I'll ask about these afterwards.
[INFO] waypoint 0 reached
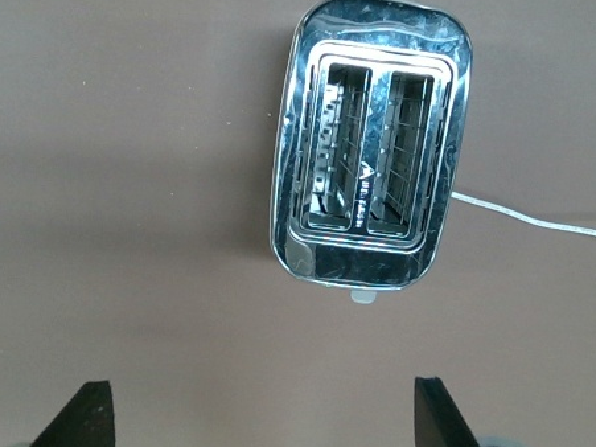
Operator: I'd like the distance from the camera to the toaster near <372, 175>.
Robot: The camera is 43.6 cm from the toaster near <372, 175>.
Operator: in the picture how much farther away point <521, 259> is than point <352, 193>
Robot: Roughly 19.3 cm farther from the camera.
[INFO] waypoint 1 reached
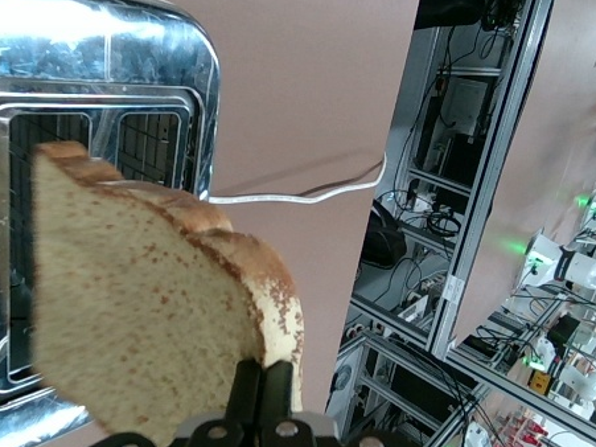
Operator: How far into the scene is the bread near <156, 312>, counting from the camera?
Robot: About 17.7 cm from the camera.
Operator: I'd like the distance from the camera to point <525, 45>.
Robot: Maybe 119.4 cm.
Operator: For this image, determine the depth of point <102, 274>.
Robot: It's roughly 18.8 cm from the lens.
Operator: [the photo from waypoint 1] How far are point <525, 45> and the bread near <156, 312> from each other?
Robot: Approximately 126.1 cm.
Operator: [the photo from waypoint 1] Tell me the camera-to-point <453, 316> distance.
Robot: 151.9 cm or so.
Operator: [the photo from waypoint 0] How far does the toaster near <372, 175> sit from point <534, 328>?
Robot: approx 37.9 cm
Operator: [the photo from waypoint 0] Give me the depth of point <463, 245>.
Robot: Around 63.7 cm.
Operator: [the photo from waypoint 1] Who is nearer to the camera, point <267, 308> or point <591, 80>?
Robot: It's point <267, 308>.
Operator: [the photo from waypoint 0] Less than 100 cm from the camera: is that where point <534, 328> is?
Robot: Yes.
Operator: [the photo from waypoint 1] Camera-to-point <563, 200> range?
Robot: 203.3 cm or so.
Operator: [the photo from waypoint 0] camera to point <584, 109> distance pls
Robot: It's roughly 59.7 cm from the lens.
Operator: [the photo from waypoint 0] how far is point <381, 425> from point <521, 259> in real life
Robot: I get 28.7 cm.
